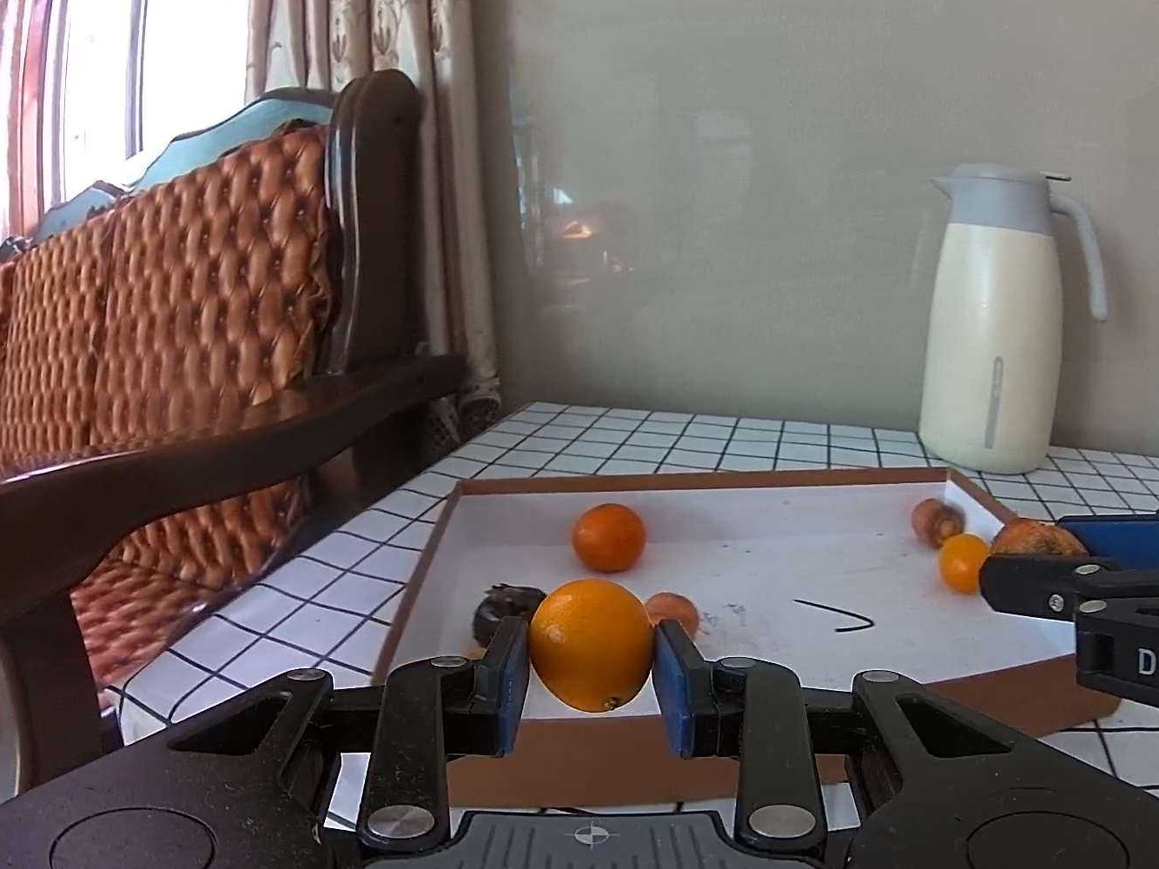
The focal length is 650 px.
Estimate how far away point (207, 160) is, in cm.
69.2
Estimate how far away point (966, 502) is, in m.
0.38
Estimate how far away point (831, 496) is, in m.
0.41
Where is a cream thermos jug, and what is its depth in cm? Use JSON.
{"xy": [995, 307], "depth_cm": 46.6}
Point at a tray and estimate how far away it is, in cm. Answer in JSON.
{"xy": [807, 569], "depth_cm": 37.5}
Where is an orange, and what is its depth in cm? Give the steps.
Location: (590, 640)
Edge pixels: (590, 579), (590, 712)
Apparent size = 712 - 579 = 133 px
True size ~ 3.1 cm
Depth = focal length * true size / apparent size = 650 * 3.1 / 133 = 15.2 cm
